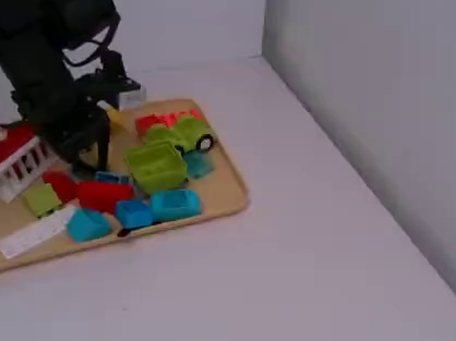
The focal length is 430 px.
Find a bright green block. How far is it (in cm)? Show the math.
Pixel: (42, 199)
Edge pixels: (28, 208), (54, 191)
Apparent size = √((54 − 28)² + (208 − 191)²) = 31 px
Actual size ≈ 3.4 cm
Depth = focal length × actual size / apparent size = 430 × 3.4 / 31 = 47.2 cm
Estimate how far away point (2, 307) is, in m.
0.427
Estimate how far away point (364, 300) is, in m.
0.462
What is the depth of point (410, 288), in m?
0.478
